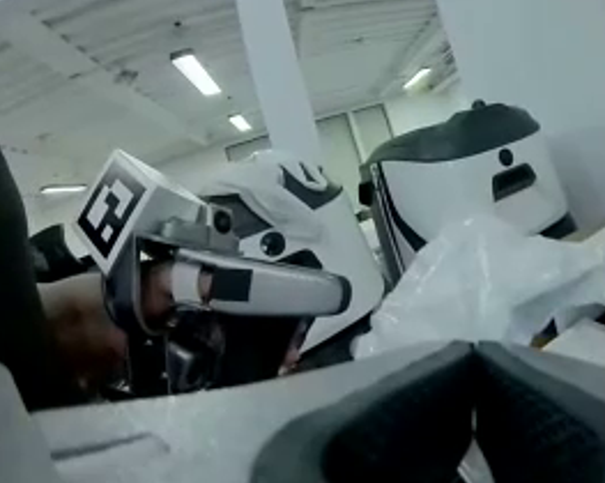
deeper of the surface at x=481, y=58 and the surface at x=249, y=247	surface at x=481, y=58
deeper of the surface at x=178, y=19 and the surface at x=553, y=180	surface at x=178, y=19
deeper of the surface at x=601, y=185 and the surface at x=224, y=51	surface at x=224, y=51
